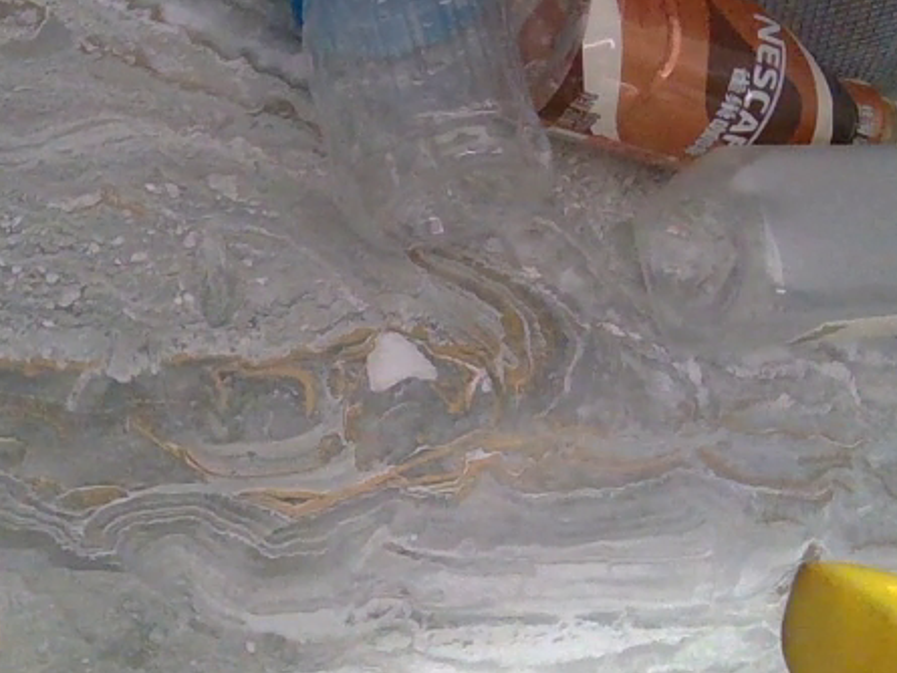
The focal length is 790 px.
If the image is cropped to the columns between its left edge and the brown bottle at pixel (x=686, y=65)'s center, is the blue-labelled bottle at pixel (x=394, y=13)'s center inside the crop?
yes

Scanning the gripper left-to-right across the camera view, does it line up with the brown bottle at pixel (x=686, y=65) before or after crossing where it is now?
after

